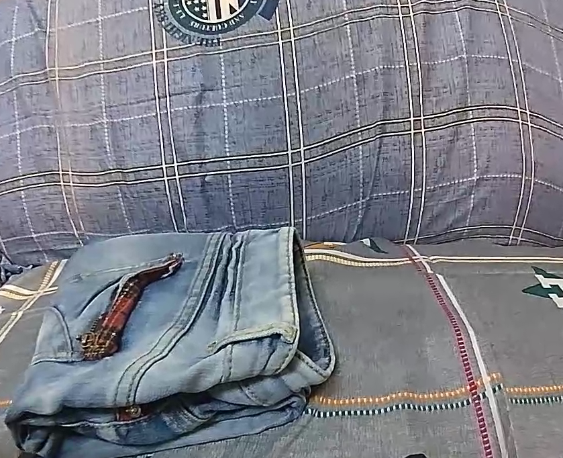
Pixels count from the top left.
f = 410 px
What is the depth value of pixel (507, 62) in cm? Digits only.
44.0
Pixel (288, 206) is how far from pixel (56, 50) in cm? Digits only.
37.2
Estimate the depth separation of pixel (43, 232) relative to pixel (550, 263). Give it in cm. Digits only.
8.0
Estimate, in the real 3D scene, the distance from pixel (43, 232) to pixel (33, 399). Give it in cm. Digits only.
36.7
